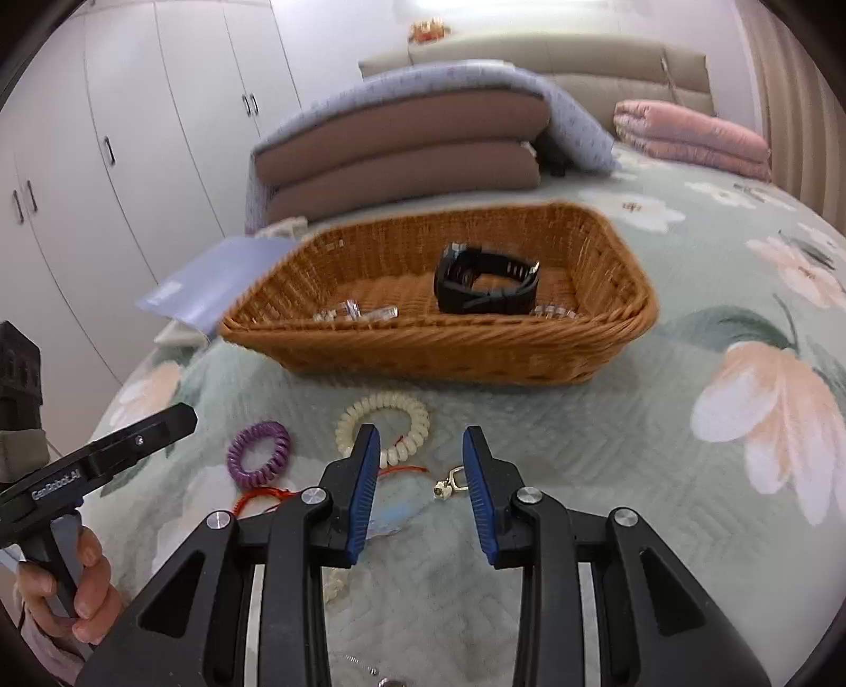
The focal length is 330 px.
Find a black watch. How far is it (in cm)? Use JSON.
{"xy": [462, 263], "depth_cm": 21.3}
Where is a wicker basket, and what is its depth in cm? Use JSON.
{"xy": [380, 263], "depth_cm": 32.0}
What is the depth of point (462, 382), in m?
0.203
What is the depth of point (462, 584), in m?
0.113
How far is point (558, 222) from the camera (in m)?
0.254
